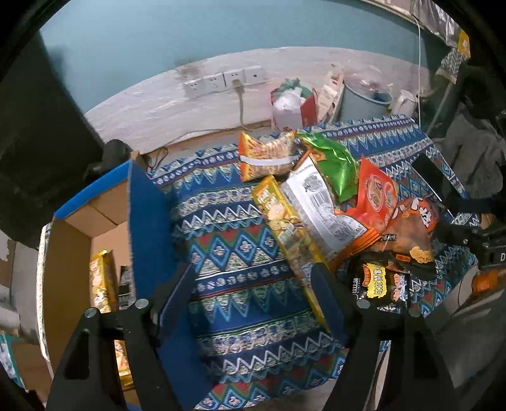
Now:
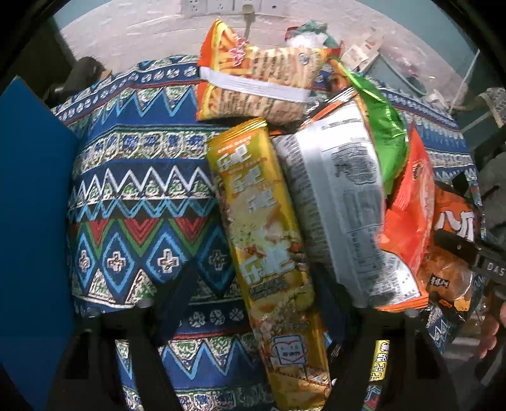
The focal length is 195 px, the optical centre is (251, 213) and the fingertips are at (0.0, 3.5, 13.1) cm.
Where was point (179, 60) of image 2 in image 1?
[220, 149]
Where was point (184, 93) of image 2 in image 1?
[230, 168]
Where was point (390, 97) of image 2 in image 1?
[345, 131]
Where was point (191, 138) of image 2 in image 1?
[243, 191]
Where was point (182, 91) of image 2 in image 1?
[229, 167]
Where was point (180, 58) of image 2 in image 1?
[220, 148]
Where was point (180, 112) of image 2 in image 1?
[232, 179]
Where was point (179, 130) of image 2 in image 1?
[235, 188]
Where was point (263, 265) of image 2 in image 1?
[286, 234]
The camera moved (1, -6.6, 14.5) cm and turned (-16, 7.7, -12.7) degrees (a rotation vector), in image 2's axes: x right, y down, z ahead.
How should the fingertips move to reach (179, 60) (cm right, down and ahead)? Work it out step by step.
Match in image 1: (220, 149)
Lens distortion: too large to triangulate
Estimated depth ≈ 13.7 cm
Right of the camera ≈ -7.1 cm
Down from the camera ≈ -15.0 cm
Offset = (right, down, depth) - fingertips = (-7.1, -15.0, 13.7) - (0.0, 3.5, 13.1) = (-7.1, -18.5, 0.6) cm
Is that point where the fingertips would close? no
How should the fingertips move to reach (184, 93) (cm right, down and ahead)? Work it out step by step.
Match in image 1: (230, 168)
Lens distortion: too large to triangulate
Estimated depth ≈ 14.1 cm
Right of the camera ≈ -6.0 cm
Down from the camera ≈ -10.6 cm
Offset = (right, down, depth) - fingertips = (-6.0, -10.6, 14.1) - (0.0, 3.5, 13.1) = (-6.0, -14.1, 1.0) cm
Is that point where the fingertips would close? no
